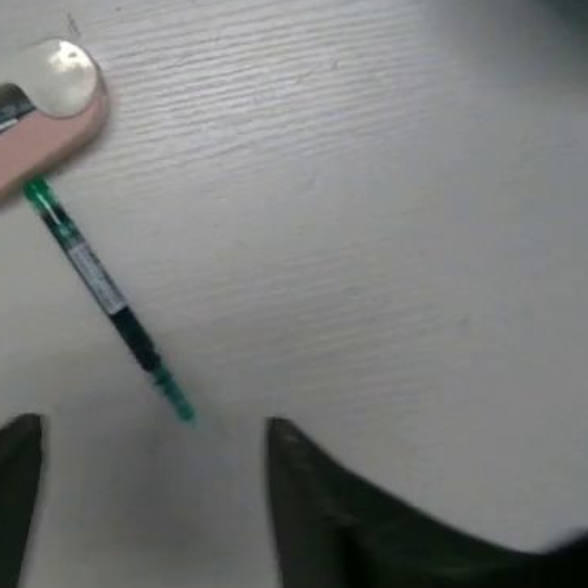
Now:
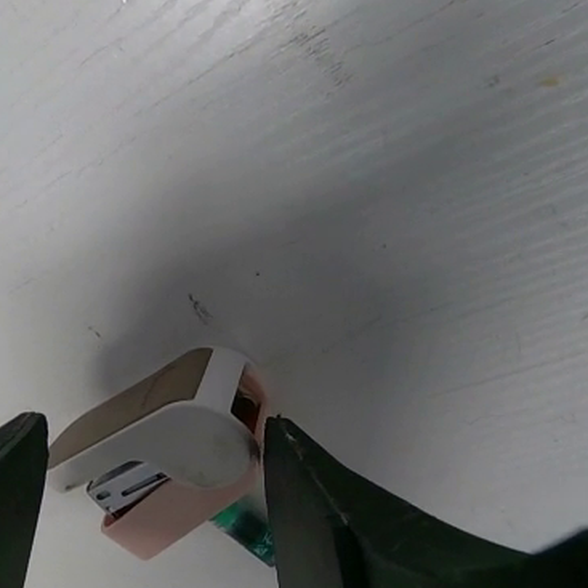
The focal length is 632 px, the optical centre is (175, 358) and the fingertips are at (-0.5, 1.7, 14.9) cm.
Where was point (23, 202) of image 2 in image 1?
out of view
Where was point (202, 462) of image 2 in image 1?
[60, 89]
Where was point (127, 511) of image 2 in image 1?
out of view
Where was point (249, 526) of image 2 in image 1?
[55, 213]
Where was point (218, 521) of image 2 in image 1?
[35, 202]
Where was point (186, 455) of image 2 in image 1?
[51, 82]
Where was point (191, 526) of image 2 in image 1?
[29, 166]
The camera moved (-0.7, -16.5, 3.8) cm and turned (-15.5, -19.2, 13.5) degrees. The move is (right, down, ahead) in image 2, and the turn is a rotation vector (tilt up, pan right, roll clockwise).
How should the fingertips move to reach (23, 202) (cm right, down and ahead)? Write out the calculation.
In image 1: out of view, so can't triangulate
Estimated depth ≈ 15.9 cm
Right of the camera = (x − centre x) × depth ÷ focal length = (23 − 175) × 15.9 ÷ 632 = -3.8 cm
Down from the camera = (y − centre y) × depth ÷ focal length = (202 − 358) × 15.9 ÷ 632 = -3.9 cm
From the fingertips = (right, down, depth) − fingertips = (-3.8, -3.9, 15.9) − (-0.5, 1.7, 14.9) = (-3.3, -5.6, 1.0) cm
Is that point where the fingertips would close? no
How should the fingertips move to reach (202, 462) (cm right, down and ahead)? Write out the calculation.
In image 1: (60, 89)
Lens distortion: small
Corrected for the turn = (60, 89) rotated by (15.5, 19.2, -13.5) degrees = (181, -119)
Shift in y = -119 − 462 = -581 px
Pixels from centre = -119 − 358 = -477 px
Depth = (focal length × move down − pixels from centre × move ahead) ÷ shift = (632 × (-16.5) − (-477) × 3.8) ÷ (-581) = (-10428 − (-1812.6)) ÷ (-581) = -8615.4 ÷ (-581) = 14.8 cm
Right of the camera = (x − centre x) × depth ÷ focal length = (202 − 175) × 14.8 ÷ 632 = 0.6 cm
Down from the camera = (y − centre y) × depth ÷ focal length = (462 − 358) × 14.8 ÷ 632 = 2.4 cm
From the fingertips = (right, down, depth) − fingertips = (0.6, 2.4, 14.8) − (-0.5, 1.7, 14.9) = (1.1, 0.7, -0.1) cm
Is that point where the fingertips would close? yes
